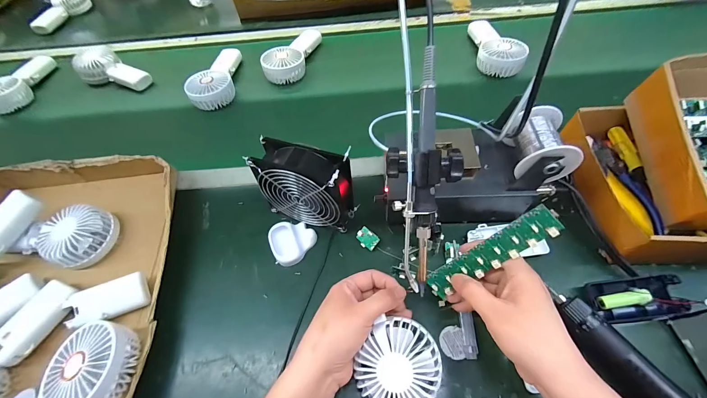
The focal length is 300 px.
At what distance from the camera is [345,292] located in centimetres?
31.4

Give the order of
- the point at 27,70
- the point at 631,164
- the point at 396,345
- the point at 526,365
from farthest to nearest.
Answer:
the point at 27,70 → the point at 631,164 → the point at 396,345 → the point at 526,365

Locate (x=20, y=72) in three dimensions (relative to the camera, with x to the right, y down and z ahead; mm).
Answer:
(-731, -278, 653)

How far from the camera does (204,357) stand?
1.142 ft

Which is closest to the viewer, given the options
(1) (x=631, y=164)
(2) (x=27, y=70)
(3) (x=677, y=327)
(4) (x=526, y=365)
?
(4) (x=526, y=365)

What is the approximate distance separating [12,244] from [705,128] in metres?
0.905

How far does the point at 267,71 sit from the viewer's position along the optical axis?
0.600 metres

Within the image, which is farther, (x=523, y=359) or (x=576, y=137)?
(x=576, y=137)

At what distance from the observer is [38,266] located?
0.435m

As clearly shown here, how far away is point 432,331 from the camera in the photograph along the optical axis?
34.4cm

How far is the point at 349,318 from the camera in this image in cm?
28.0

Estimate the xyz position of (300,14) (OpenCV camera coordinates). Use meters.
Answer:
(-0.133, -0.468, 0.755)

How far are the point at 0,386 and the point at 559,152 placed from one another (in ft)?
2.145

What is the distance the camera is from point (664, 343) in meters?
0.329

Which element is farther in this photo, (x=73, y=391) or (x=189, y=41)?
(x=189, y=41)

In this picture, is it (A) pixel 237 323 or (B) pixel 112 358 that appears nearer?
(B) pixel 112 358

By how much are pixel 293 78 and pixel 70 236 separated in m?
0.449

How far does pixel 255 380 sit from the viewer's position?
0.332 meters

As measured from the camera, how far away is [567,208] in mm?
412

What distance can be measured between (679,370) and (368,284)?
0.344 meters

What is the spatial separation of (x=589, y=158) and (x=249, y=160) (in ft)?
1.404

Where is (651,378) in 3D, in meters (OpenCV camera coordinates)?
(0.280, 0.169, 0.279)

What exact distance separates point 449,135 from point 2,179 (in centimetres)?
66.9
